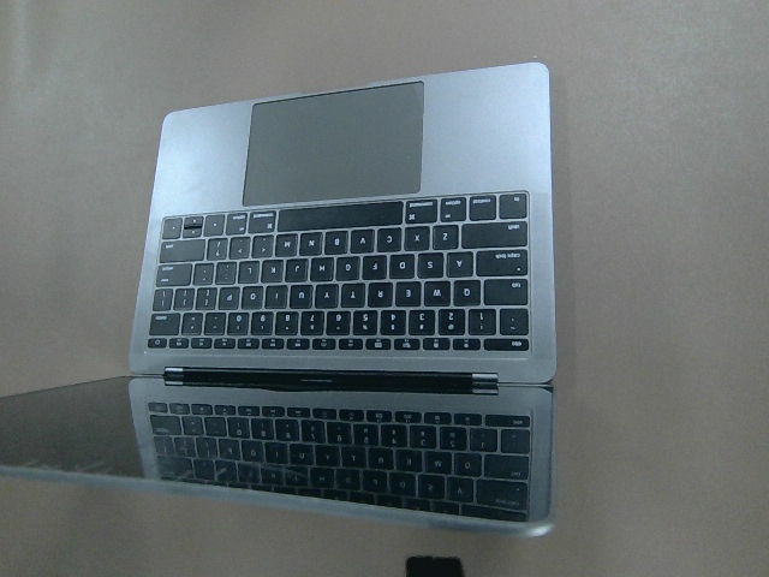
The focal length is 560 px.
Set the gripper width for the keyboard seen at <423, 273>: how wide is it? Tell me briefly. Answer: roughly 10 centimeters
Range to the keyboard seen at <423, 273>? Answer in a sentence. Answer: It's 36 centimeters away.
